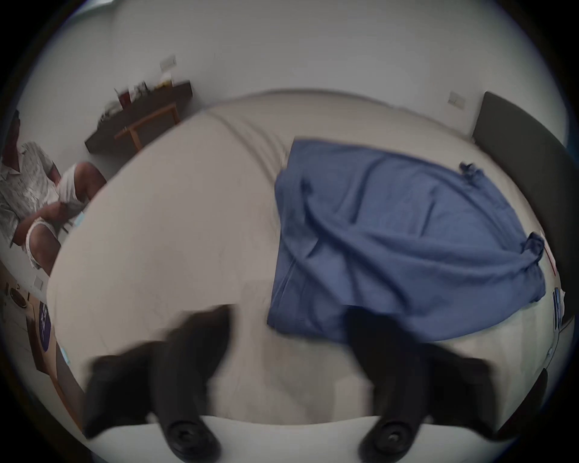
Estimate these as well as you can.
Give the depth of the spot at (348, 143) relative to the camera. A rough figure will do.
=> 35 cm
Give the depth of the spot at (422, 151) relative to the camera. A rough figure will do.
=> 35 cm
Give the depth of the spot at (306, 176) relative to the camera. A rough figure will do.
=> 26 cm
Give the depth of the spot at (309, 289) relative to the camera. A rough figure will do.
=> 15 cm
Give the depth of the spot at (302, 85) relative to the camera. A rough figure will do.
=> 87 cm
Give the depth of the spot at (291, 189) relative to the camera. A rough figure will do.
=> 23 cm
